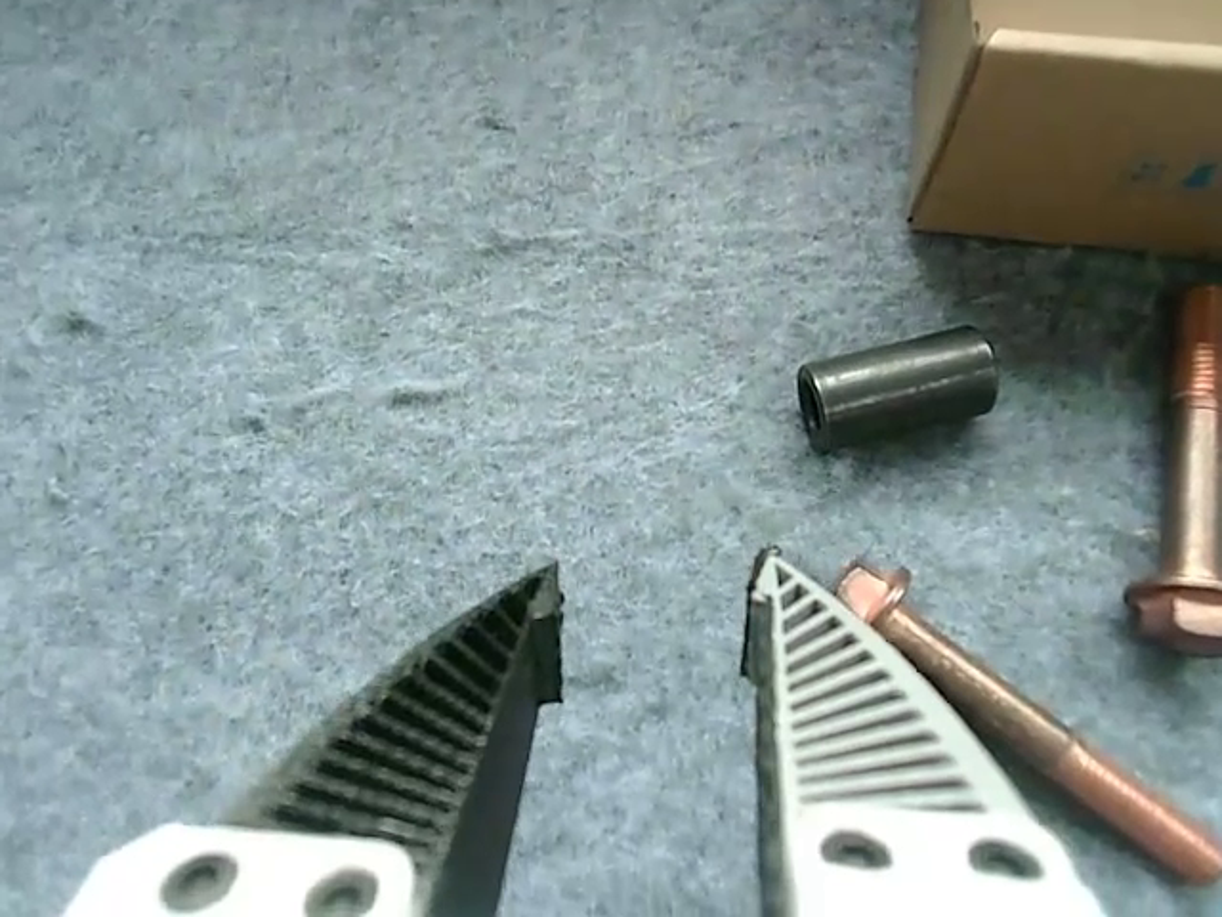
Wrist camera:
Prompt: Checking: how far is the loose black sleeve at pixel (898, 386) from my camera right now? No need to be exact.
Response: Roughly 16 centimeters from the viewpoint.

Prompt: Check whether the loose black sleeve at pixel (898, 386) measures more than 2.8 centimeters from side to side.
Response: No.

